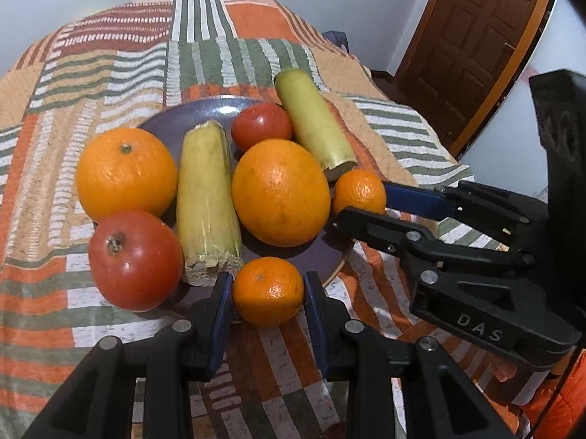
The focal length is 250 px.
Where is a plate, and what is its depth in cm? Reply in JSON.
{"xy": [196, 113], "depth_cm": 20.2}
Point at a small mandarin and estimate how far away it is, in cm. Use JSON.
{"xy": [268, 291], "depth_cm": 10.5}
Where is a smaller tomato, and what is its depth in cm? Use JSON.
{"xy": [262, 126], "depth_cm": 16.7}
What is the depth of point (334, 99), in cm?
27.3
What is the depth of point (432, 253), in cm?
8.5
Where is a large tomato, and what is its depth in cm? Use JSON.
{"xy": [134, 260], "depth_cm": 9.3}
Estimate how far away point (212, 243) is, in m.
0.123
